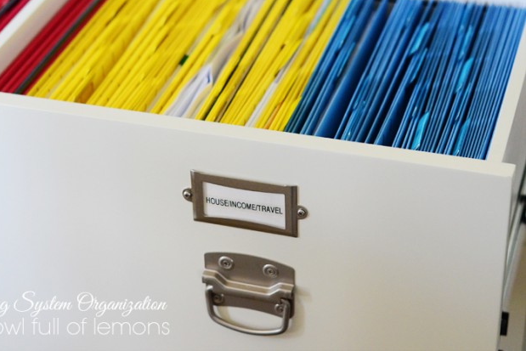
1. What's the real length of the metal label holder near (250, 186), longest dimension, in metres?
Estimated 0.093 metres.
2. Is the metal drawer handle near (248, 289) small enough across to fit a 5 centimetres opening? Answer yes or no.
No.
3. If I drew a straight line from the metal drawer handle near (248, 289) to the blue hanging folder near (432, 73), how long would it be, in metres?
~0.226 metres
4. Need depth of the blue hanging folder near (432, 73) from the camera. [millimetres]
The blue hanging folder near (432, 73) sits about 1124 millimetres away.
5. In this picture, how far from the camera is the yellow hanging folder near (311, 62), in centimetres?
The yellow hanging folder near (311, 62) sits about 114.6 centimetres away.
